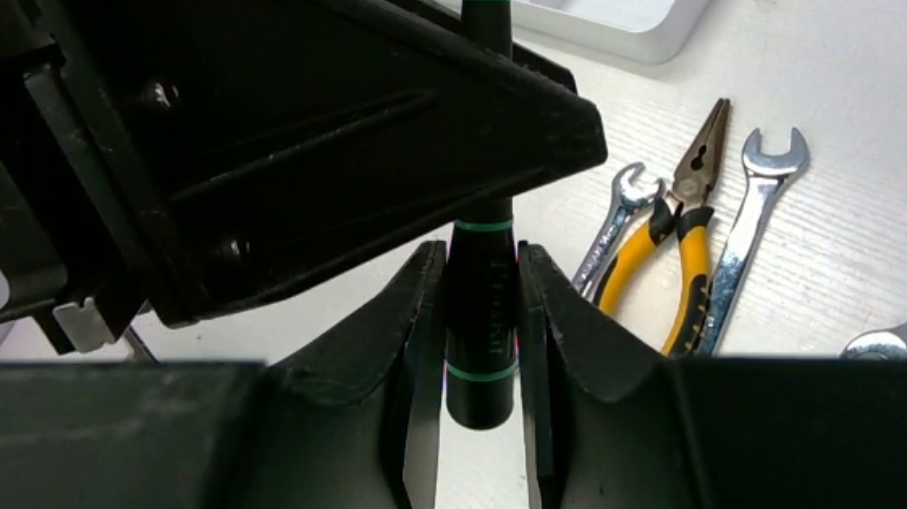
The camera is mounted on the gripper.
(1) If this photo were rotated 90 degrees clockwise, would the screwdriver at [480, 277] end up above or below the silver wrench at [768, 172]?
Solution: above
(2) Imagine a barrier running down the right edge of the frame. Which would be nearer to it sideways, the silver wrench at [768, 172] or the screwdriver at [480, 277]?
Solution: the silver wrench
